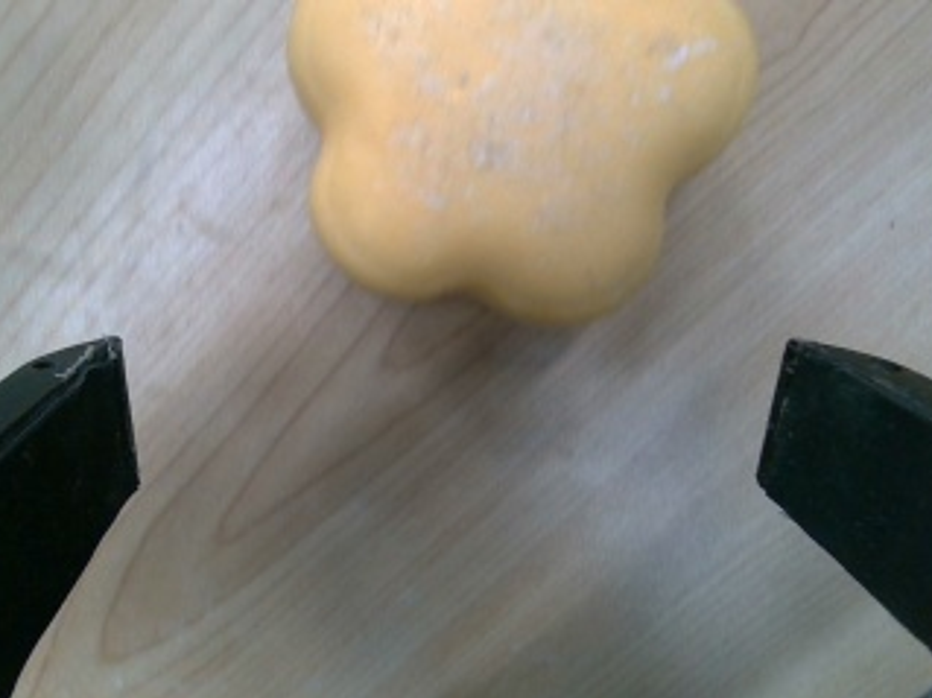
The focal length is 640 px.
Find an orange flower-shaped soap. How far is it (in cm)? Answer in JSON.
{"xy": [521, 144], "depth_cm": 8.4}
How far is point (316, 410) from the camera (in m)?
0.124
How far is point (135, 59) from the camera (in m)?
0.114
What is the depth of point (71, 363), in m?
0.079
